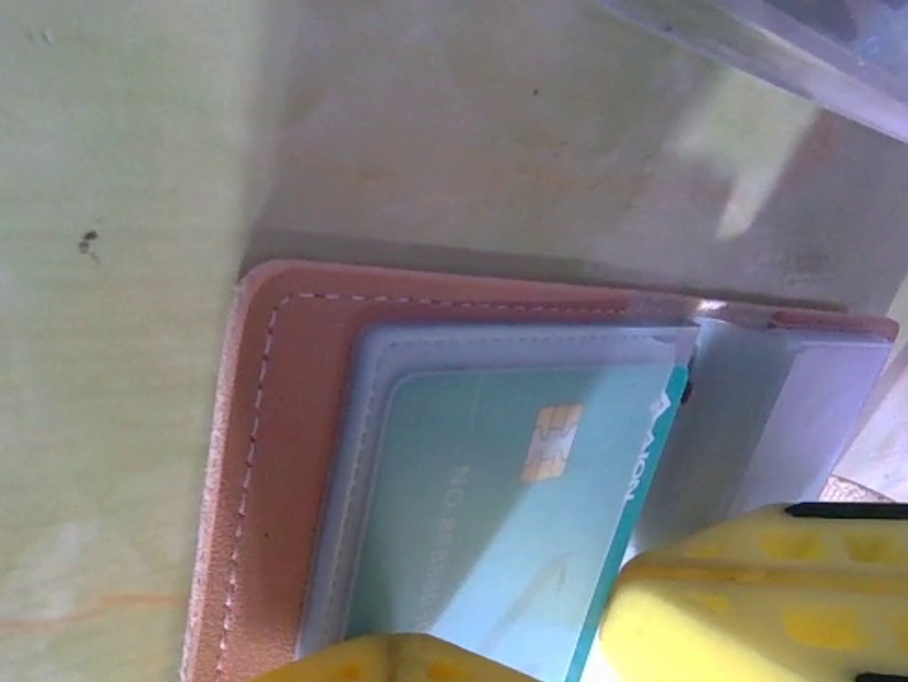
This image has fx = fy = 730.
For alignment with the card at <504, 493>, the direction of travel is right.
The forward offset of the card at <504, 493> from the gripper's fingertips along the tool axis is 1.0 cm.
